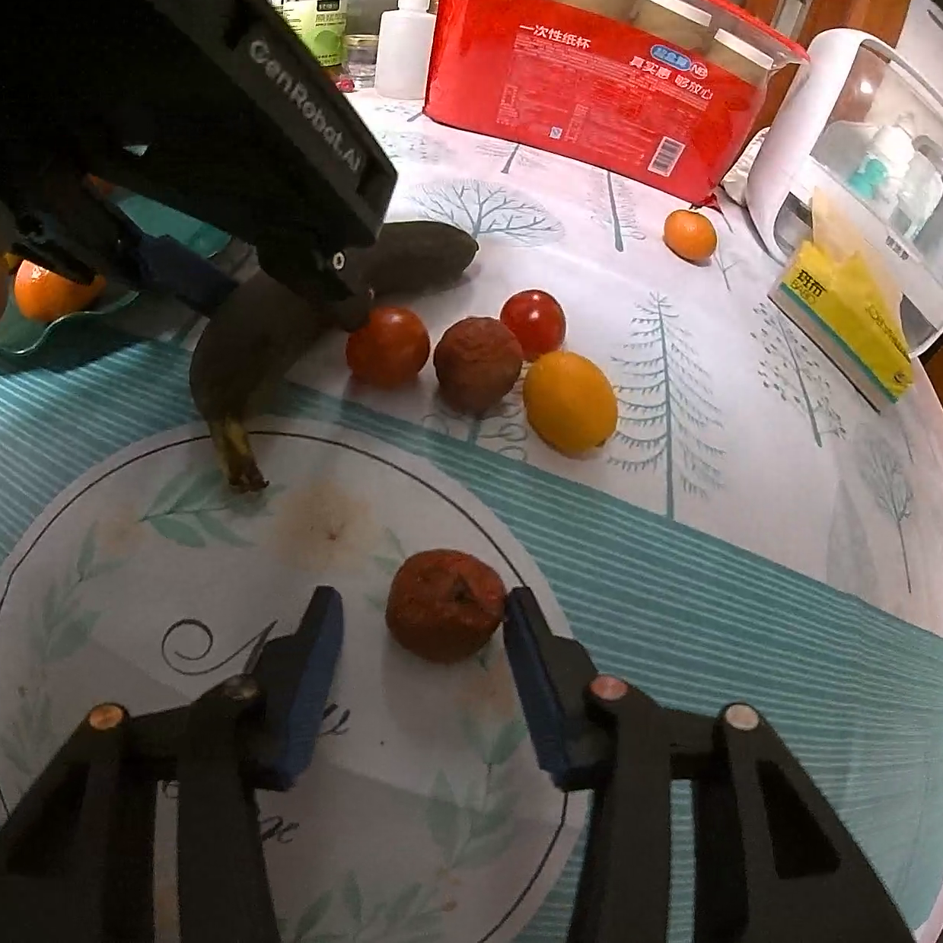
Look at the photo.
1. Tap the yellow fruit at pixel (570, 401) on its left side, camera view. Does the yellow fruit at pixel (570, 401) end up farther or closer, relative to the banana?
Farther
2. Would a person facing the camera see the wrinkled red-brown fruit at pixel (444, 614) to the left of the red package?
No
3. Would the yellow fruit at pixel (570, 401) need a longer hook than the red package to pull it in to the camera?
No
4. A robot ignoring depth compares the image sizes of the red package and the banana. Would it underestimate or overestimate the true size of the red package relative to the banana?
Underestimate
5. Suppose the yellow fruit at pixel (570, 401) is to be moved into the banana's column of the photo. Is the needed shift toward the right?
No
